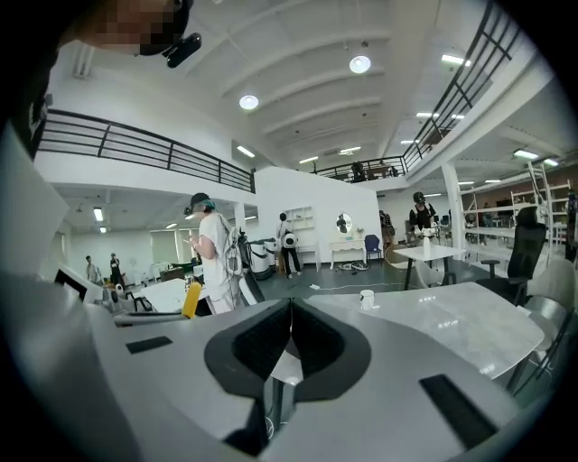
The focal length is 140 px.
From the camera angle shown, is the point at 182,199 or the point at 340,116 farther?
the point at 340,116

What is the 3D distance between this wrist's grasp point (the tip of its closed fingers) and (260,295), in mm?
1462

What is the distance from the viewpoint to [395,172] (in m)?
4.618

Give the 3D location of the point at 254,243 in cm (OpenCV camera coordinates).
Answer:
(-100.6, 33.7, 355.2)

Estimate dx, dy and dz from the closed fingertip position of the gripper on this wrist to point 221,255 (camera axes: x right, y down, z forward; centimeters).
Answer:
(-57.7, 15.7, 94.2)

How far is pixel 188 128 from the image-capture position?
104.74 inches

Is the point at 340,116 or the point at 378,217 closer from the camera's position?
the point at 378,217

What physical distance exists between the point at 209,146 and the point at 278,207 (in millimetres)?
2919

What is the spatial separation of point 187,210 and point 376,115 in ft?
25.168

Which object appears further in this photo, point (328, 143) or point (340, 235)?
point (328, 143)

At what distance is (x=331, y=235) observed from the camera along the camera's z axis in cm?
397.5

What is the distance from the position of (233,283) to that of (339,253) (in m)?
3.366

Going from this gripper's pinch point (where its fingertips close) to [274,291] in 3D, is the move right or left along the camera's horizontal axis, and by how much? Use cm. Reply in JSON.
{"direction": "left", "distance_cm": 36.9}

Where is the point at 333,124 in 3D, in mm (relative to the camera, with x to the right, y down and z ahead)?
(1961, -4961, 5280)

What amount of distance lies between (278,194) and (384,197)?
14.941 feet

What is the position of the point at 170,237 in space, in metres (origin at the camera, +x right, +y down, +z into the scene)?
(-5.557, 0.327, 4.995)

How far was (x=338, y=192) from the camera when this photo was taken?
3883mm

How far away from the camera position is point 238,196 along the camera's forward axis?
13.244ft

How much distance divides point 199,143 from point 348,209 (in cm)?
473.7

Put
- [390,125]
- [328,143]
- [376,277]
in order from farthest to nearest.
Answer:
[328,143]
[390,125]
[376,277]

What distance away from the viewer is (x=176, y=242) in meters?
5.086

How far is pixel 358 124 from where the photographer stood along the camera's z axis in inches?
202.37

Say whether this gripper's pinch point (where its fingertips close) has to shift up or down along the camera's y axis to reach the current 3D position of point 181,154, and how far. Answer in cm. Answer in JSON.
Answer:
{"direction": "up", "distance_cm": 194.0}

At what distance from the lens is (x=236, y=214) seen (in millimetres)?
4097

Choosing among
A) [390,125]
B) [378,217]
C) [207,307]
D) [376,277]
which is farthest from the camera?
[390,125]

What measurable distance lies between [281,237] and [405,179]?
5.312 metres

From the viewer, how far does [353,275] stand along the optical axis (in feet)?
9.727
